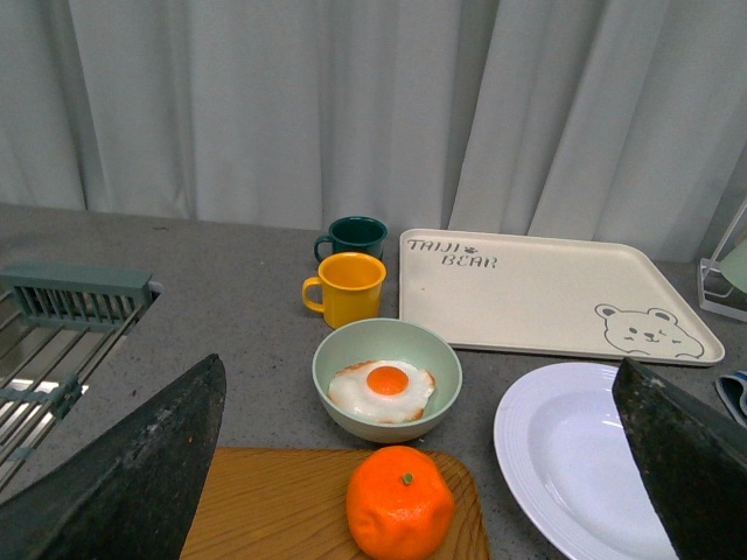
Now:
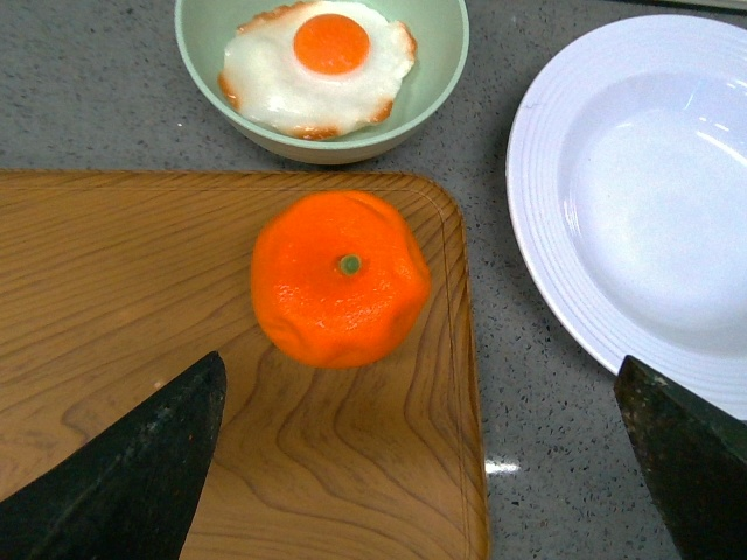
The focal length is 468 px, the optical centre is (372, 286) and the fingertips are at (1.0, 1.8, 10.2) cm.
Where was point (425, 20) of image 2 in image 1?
[438, 367]
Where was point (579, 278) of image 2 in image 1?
[562, 518]
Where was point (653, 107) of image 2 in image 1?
[576, 411]
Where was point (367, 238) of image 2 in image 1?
[415, 466]
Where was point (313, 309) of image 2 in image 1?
[387, 504]
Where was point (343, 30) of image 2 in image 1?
[394, 373]
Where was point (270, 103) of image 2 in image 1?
[354, 408]
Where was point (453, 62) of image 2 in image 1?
[455, 386]
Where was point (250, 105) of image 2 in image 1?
[343, 410]
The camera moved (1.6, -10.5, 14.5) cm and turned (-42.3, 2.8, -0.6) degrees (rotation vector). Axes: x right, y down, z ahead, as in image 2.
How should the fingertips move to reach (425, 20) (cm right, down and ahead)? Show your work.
In image 1: (438, 367)
Lens distortion: small, but the parallax is too slight for a reliable depth
Depth: about 24.5 cm
Right of the camera: about 2.8 cm
Down from the camera: about -14.1 cm
From the fingertips = (right, down, depth) - fingertips = (2.8, -14.1, 24.5) - (1.0, 1.8, 10.2) = (1.8, -15.9, 14.3) cm
Between the fingers? no
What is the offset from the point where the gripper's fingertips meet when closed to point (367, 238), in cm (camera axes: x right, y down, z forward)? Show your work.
In image 1: (415, 466)
Lens distortion: small
With the camera's turn undone = (415, 466) rotated by (42.3, -2.8, 0.6) degrees = (391, 104)
Parallax in y = 104 - 238 = -134 px
Pixels from centre = 104 - 286 = -182 px
Depth = (focal length * move down - pixels from centre * move ahead) / parallax = (468 * (-10.5) - (-182) * 14.5) / (-134) = (-4914 - (-2639)) / (-134) = -2275 / (-134) = 17.0 cm
Right of the camera = (x - centre x) * depth / focal length = (367 - 372) * 17.0 / 468 = -0.2 cm
Down from the camera = (y - centre y) * depth / focal length = (238 - 286) * 17.0 / 468 = -1.7 cm
From the fingertips = (right, down, depth) - fingertips = (-0.2, -1.7, 17.0) - (1.0, 1.8, 10.2) = (-1.2, -3.5, 6.8) cm
Between the fingers? no
